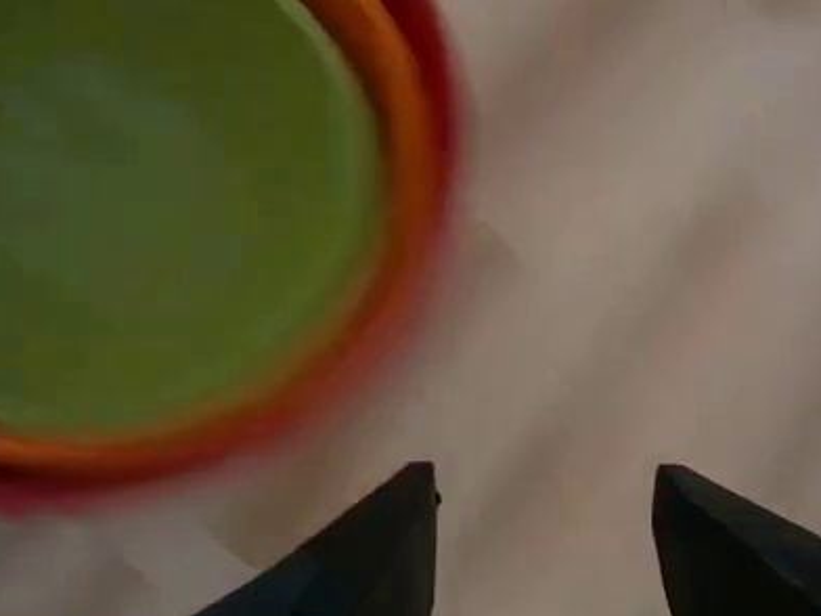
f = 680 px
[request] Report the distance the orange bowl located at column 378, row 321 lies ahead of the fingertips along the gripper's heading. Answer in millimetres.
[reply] Approx. 138 millimetres.
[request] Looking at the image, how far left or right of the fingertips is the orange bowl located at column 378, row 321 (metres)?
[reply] Left: 0.053 metres.
